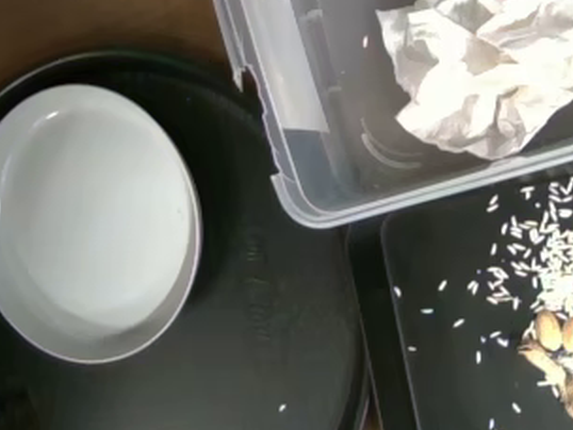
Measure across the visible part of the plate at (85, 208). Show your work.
Physical size: about 18.8 cm
Edge pixels: (84, 85), (84, 363)
Apparent size = 363 - 85 = 278 px
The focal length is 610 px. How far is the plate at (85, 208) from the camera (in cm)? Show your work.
Distance = focal length * physical size / apparent size = 610 * 18.8 / 278 = 41.3 cm
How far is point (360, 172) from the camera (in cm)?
35.8
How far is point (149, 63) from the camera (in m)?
0.391
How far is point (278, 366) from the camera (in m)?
0.389
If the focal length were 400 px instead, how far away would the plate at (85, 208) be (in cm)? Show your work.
Distance = focal length * physical size / apparent size = 400 * 18.8 / 278 = 27.1 cm
